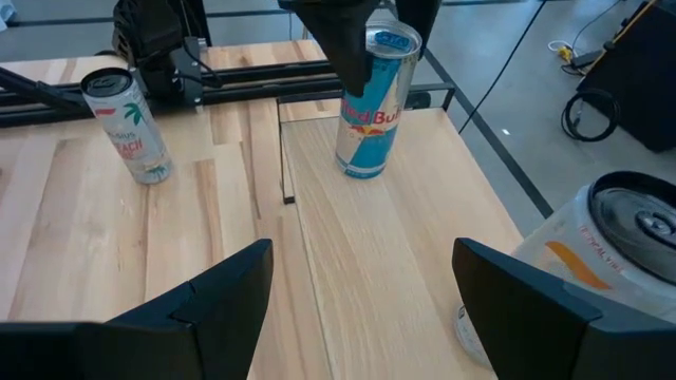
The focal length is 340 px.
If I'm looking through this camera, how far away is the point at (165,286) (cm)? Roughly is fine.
41 centimetres

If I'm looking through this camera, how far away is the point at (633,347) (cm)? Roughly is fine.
5 centimetres

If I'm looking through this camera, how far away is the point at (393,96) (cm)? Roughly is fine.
26 centimetres

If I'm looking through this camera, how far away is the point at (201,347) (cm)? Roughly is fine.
6 centimetres

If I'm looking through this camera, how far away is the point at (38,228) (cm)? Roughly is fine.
44 centimetres

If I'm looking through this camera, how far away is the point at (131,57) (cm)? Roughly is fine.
50 centimetres

